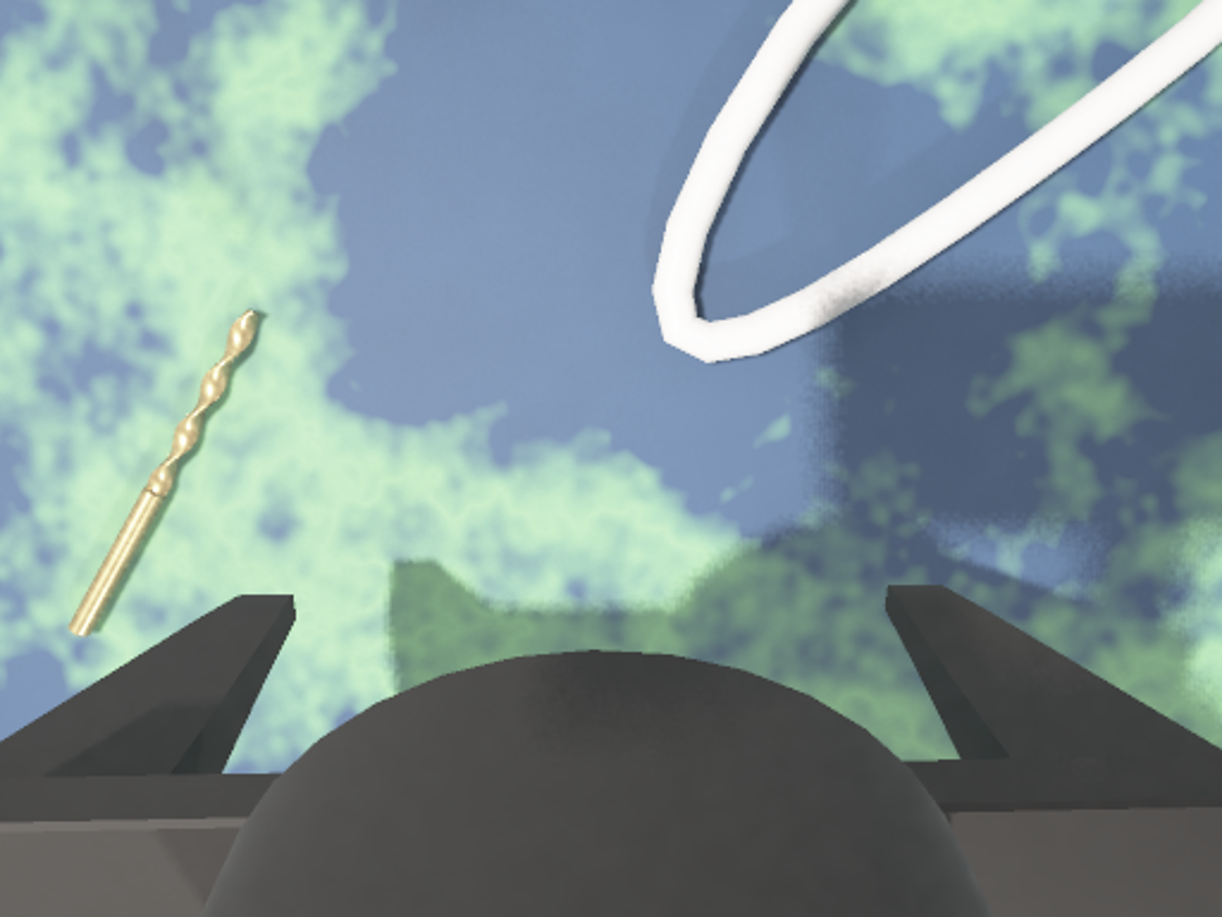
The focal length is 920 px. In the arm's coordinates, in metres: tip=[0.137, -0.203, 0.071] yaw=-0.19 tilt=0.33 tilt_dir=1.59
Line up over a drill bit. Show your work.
Drill bit: pixel (161, 483)
Where the gripper would land: (603, 560)
Offset right in the image: about -0.073 m
Offset up in the image: about 0.013 m
Image right, in the arm's axes = (cos(yaw), sin(yaw)) = (cos(-0.19), sin(-0.19)) = (0.982, -0.189)
Image up, in the arm's axes = (-sin(yaw), cos(yaw)) = (0.189, 0.982)
Move = offset right * image right + offset up * image up = -0.073 * (0.982, -0.189) + 0.013 * (0.189, 0.982) = (-0.069, 0.027) m
Target = tip + move = (0.137, -0.203) + (-0.069, 0.027) = (0.068, -0.176) m
Distance to move = sqrt((-0.069)^2 + 0.027^2) = 0.074 m
Lined up before moving (within 0.02 m)? 0.074 >= 0.02, so no
